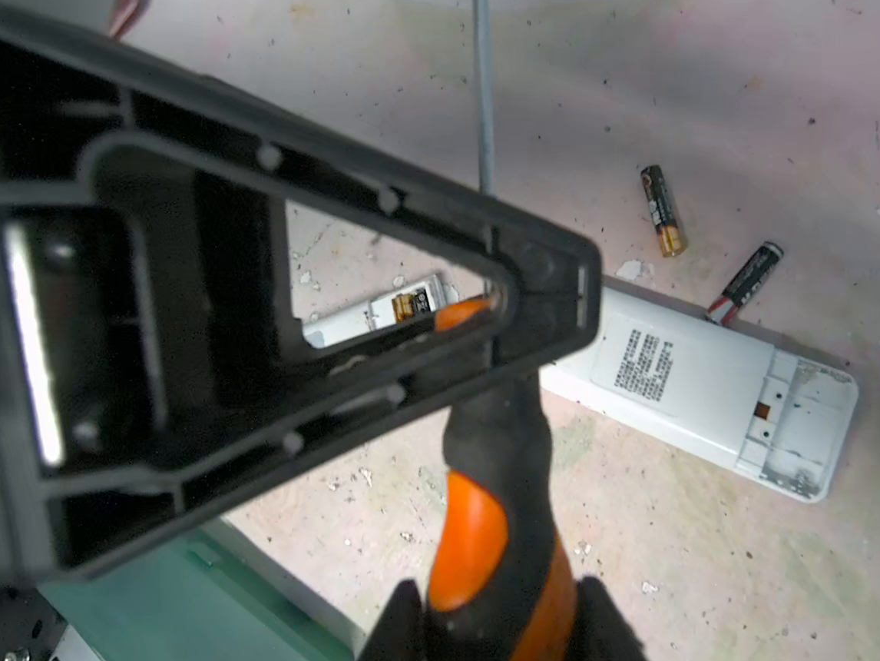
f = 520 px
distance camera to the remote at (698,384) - 226 millimeters
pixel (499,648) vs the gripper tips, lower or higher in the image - lower
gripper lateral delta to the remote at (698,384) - 93 millimeters right
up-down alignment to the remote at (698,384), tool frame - 42 millimeters down
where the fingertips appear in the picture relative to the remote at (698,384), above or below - below
